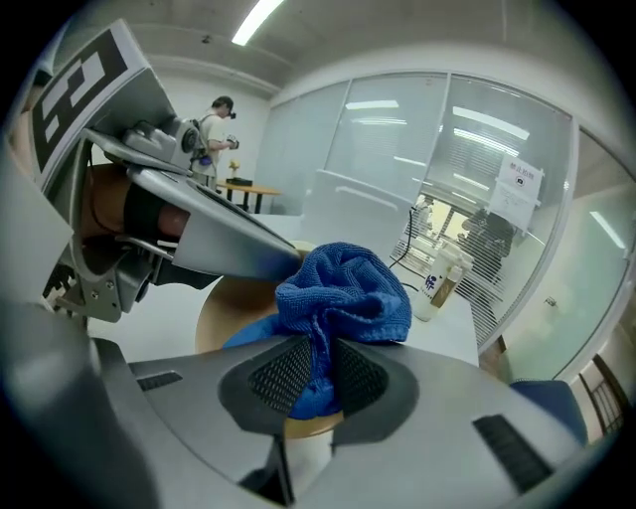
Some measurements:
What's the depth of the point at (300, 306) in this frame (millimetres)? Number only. 89
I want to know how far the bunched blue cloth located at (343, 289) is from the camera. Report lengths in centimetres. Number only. 9.7
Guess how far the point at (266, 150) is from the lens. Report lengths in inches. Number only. 91.3
